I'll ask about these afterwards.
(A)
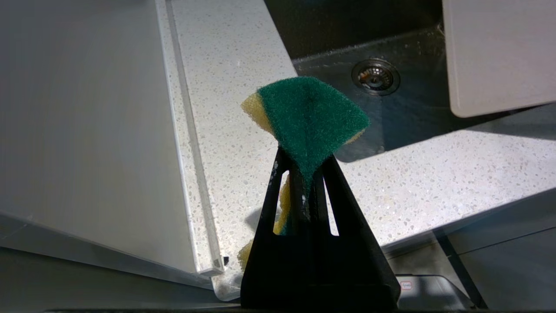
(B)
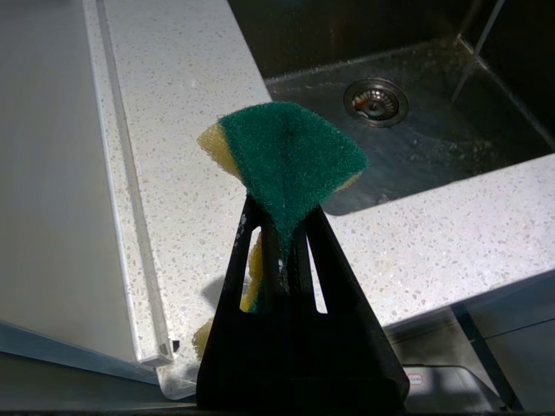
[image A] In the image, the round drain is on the right.
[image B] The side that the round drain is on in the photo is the right.
